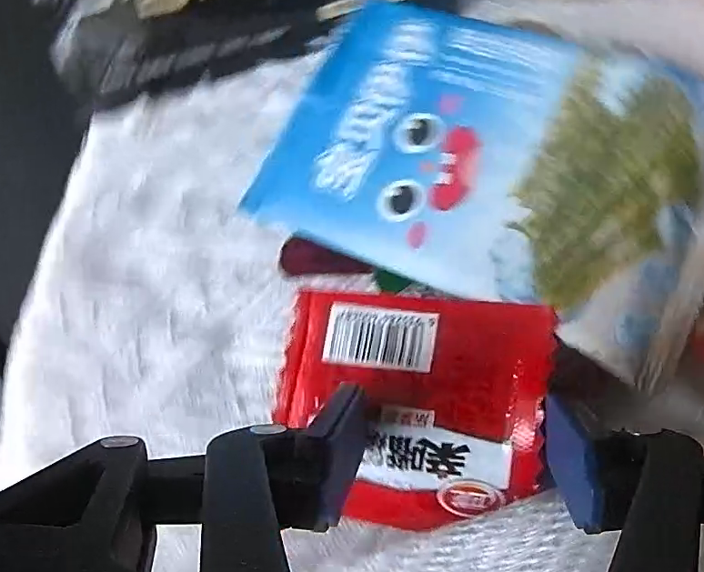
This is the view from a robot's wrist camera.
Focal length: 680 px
depth to the blue seaweed packet at x=500, y=173 = 6.8 inches
depth to the red packet at x=418, y=373 = 5.9 inches
depth to point x=566, y=65 = 6.9 inches
